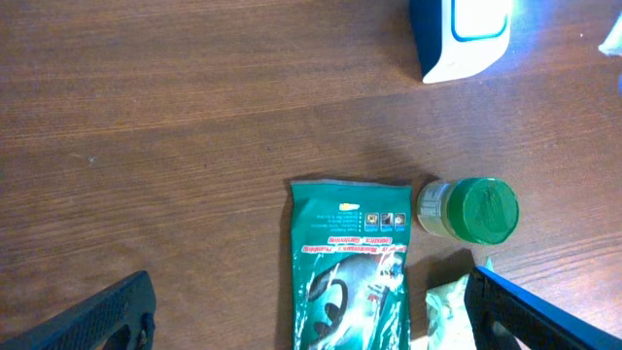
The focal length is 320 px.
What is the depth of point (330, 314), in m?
0.33
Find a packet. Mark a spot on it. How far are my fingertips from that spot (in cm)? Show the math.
Where the fingertips would meet: at (309, 286), depth ≈ 9.5 cm
Packet: at (351, 215), depth ≈ 34.0 cm
Forward = object depth − fingertip depth = 34.0 − 9.5 = 24.5 cm
Right of the fingertips ≈ 4.3 cm
Down from the fingertips ≈ 0.9 cm
Distance = √(forward² + right² + down²) = √(24.5² + 4.3² + 0.9²) = 24.9 cm
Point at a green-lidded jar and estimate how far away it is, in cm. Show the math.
Pixel: (467, 208)
Opposite edges: (467, 179), (467, 240)
Span in the image = 240 − 179 = 61 px
Physical span ≈ 6.0 cm
Depth = focal length × physical span / span in the image = 320 × 6.0 / 61 = 31.5 cm
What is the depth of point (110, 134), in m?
0.31
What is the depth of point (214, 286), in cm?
32.0
